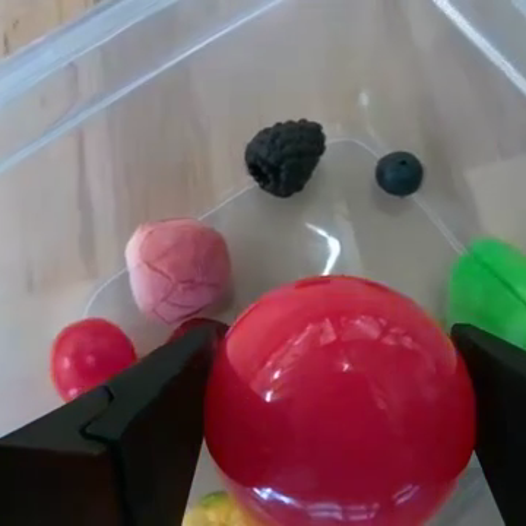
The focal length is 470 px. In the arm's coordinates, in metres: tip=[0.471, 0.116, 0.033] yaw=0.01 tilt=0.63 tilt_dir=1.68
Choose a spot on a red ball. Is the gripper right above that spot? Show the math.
Red ball: pixel (338, 402)
Spot straight below the gripper: (342, 350)
Gap right in the image ~ -0.002 m
Gap up in the image ~ -0.012 m
Image right, in the arm's axes = (cos(yaw), sin(yaw)) = (cos(0.01), sin(0.01)) = (1.000, 0.010)
Image up, in the arm's axes = (-sin(yaw), cos(yaw)) = (-0.010, 1.000)
Move = gap right * image right + gap up * image up = -0.002 * (1.000, 0.010) + (-0.012) * (-0.010, 1.000) = (-0.002, -0.012) m
Target = tip + move = (0.471, 0.116) + (-0.002, -0.012) = (0.469, 0.104) m
Distance to move = sqrt((-0.002)**2 + (-0.012)**2) = 0.012 m
Lined up (within 0.02 m)? 0.012 < 0.02, so yes
